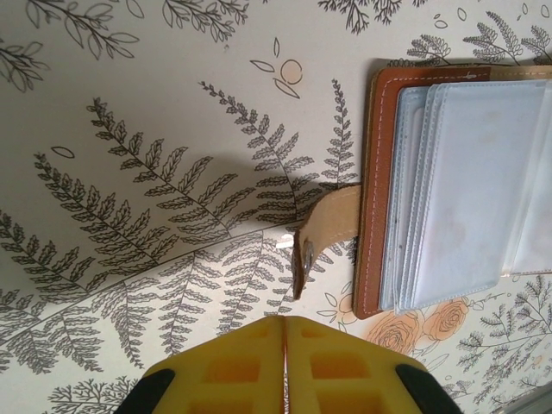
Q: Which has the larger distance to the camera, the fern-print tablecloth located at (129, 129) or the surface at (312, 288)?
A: surface at (312, 288)
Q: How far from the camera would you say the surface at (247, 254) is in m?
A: 0.120
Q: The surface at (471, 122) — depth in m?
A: 0.127
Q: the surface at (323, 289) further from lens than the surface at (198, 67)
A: Yes.
